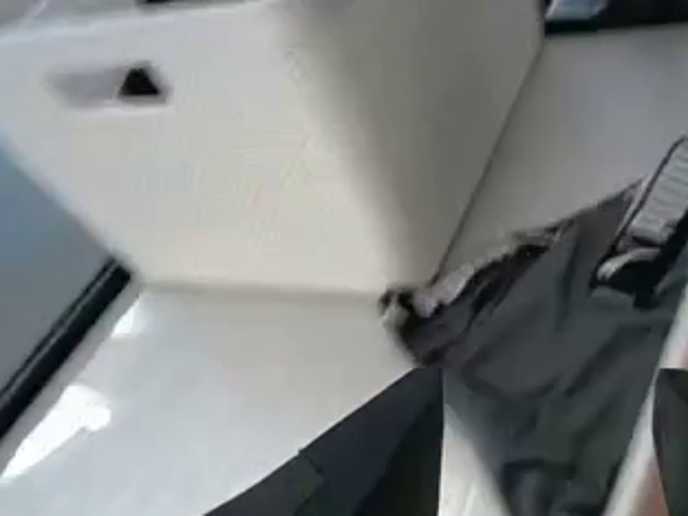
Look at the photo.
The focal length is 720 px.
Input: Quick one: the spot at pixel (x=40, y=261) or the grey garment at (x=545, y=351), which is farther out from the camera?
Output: the spot at pixel (x=40, y=261)
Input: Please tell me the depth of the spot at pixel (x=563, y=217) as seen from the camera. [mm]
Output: 484 millimetres
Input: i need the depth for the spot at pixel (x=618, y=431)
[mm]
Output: 350 millimetres
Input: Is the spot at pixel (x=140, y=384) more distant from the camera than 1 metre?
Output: no
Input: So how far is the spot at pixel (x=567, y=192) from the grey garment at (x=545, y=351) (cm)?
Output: 16.0 centimetres
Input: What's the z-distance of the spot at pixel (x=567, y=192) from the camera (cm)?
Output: 50.2 centimetres
